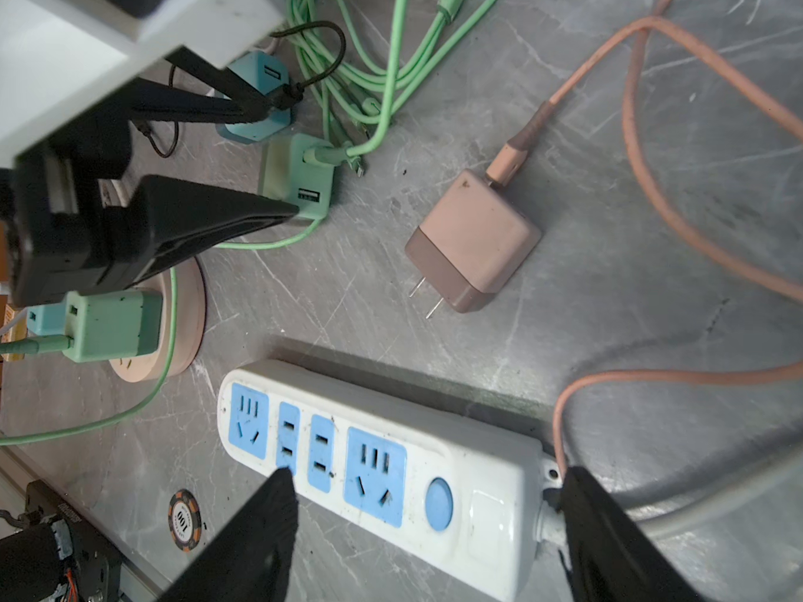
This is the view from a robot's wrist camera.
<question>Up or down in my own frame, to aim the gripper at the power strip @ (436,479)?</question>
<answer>down</answer>
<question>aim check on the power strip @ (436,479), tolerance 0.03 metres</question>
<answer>no</answer>
